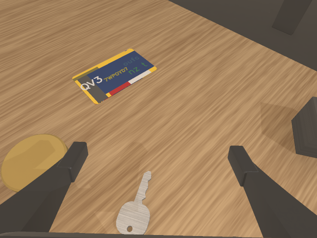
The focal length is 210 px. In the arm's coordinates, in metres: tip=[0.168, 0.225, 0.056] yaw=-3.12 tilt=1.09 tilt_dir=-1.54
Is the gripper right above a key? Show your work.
Key: at (135, 211)
Going straight down, the gripper lands at: (158, 189)
Error right in the picture: about -0.016 m
Error up in the picture: about -0.017 m
Picture right, in the arm's axes = (cos(yaw), sin(yaw)) = (cos(-3.12), sin(-3.12)) = (-1.000, -0.022)
Picture up, in the arm's axes = (-sin(yaw), cos(yaw)) = (0.022, -1.000)
Move = error right * picture right + error up * picture up = -0.016 * (-1.000, -0.022) + (-0.017) * (0.022, -1.000) = (0.016, 0.017) m
New position = tip + move = (0.168, 0.225) + (0.016, 0.017) = (0.184, 0.242) m
Distance to move = sqrt(0.016^2 + 0.017^2) = 0.023 m
Lined up (within 0.02 m)? 0.023 >= 0.02, so no
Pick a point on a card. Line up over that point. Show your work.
Card: at (113, 75)
Going straight down, the gripper lands at: (158, 189)
Error right in the picture: about -0.055 m
Error up in the picture: about 0.131 m
Picture right, in the arm's axes = (cos(yaw), sin(yaw)) = (cos(-3.12), sin(-3.12)) = (-1.000, -0.022)
Picture up, in the arm's axes = (-sin(yaw), cos(yaw)) = (0.022, -1.000)
Move = error right * picture right + error up * picture up = -0.055 * (-1.000, -0.022) + 0.131 * (0.022, -1.000) = (0.058, -0.130) m
New position = tip + move = (0.168, 0.225) + (0.058, -0.130) = (0.226, 0.095) m
Distance to move = sqrt(0.058^2 + (-0.130)^2) = 0.142 m
Lined up already (within 0.02 m)? 0.142 >= 0.02, so no
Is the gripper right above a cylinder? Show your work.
Cylinder: at (31, 160)
Going straight down, the gripper lands at: (158, 189)
Error right in the picture: about -0.095 m
Error up in the picture: about 0.013 m
Picture right, in the arm's axes = (cos(yaw), sin(yaw)) = (cos(-3.12), sin(-3.12)) = (-1.000, -0.022)
Picture up, in the arm's axes = (-sin(yaw), cos(yaw)) = (0.022, -1.000)
Move = error right * picture right + error up * picture up = -0.095 * (-1.000, -0.022) + 0.013 * (0.022, -1.000) = (0.095, -0.011) m
New position = tip + move = (0.168, 0.225) + (0.095, -0.011) = (0.263, 0.214) m
Distance to move = sqrt(0.095^2 + (-0.011)^2) = 0.096 m
Lined up (within 0.02 m)? 0.096 >= 0.02, so no
